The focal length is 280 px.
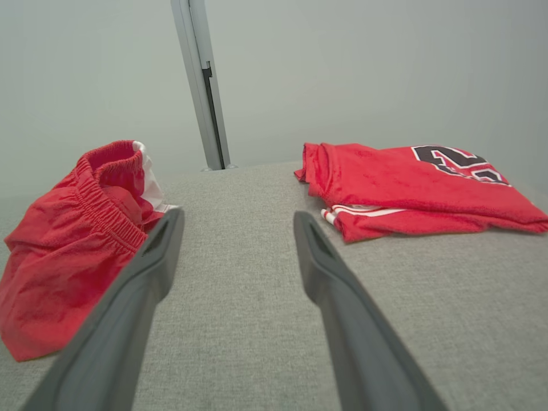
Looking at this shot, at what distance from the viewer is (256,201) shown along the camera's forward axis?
1.104 feet

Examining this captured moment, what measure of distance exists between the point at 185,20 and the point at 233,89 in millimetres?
169

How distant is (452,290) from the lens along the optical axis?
0.220 metres

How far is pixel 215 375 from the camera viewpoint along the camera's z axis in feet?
0.569

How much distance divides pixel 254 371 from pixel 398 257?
0.502ft

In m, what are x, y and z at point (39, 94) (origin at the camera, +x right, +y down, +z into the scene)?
(-0.574, -0.274, 0.603)

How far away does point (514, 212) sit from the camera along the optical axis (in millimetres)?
269

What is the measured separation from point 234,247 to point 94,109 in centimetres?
61.2

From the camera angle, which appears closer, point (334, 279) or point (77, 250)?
point (334, 279)

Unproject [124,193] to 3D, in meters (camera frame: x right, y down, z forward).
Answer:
(-0.129, -0.010, 0.227)

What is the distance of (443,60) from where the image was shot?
0.629 m

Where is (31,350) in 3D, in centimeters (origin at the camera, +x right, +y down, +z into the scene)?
(-17.5, 10.6, 17.6)

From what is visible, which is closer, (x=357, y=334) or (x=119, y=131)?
(x=357, y=334)

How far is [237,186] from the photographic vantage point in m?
0.379

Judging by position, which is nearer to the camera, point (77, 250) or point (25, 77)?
point (77, 250)

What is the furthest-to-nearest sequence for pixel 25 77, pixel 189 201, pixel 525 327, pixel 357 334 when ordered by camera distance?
pixel 25 77 → pixel 189 201 → pixel 525 327 → pixel 357 334

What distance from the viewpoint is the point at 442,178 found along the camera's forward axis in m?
0.304

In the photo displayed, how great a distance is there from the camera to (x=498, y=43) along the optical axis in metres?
0.613

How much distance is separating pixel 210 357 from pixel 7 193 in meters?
0.964

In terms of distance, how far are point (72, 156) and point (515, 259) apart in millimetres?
890

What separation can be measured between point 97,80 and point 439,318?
29.73 inches

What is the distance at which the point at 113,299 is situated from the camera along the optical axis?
65mm

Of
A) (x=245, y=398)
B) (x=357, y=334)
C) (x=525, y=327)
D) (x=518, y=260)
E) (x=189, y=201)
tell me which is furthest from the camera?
(x=189, y=201)
